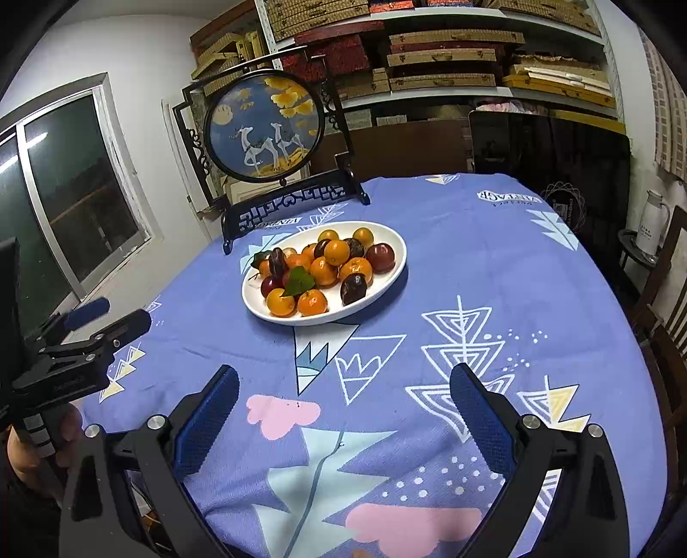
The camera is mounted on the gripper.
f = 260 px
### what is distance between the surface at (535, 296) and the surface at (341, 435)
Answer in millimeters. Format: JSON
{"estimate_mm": 280}

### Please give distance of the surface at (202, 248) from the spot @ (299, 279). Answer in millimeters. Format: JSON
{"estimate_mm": 1481}

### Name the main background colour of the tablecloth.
Blue-purple

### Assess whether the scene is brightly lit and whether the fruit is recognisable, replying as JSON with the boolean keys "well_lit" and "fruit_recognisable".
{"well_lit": true, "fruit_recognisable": true}

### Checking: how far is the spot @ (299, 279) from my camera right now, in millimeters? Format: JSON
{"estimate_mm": 348}

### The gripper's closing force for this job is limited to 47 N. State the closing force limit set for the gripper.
47 N

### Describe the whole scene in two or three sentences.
A table covered with a patterned cloth holds a white dish of mixed fruit and a round decorative panel in a dark ornate stand. Shelves stacked with patterned boxes stand behind it, with a window on the left and a wooden chair on the right. Dark gripper parts with blue pads reach into the view from the bottom and left.

